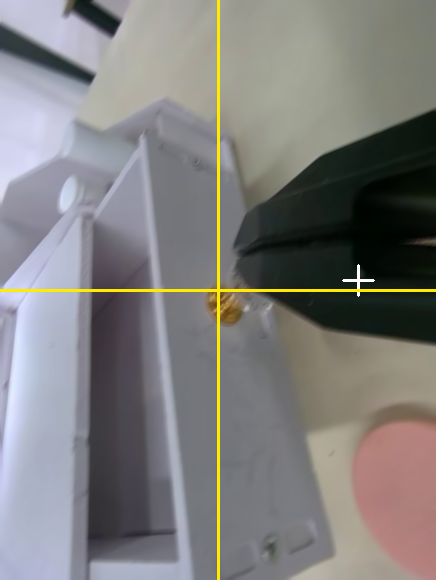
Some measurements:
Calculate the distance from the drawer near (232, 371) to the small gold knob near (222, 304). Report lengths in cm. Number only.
2.0
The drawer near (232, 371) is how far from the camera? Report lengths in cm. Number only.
10.5
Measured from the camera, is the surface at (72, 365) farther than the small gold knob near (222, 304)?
yes
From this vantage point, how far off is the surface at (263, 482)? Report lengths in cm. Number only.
9.6
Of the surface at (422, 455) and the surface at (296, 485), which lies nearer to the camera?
surface at (296, 485)
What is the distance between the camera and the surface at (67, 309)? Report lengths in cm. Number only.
15.6
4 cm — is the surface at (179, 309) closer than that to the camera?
no
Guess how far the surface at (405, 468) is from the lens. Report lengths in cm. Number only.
13.5
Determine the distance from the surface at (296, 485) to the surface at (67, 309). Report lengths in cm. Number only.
11.5
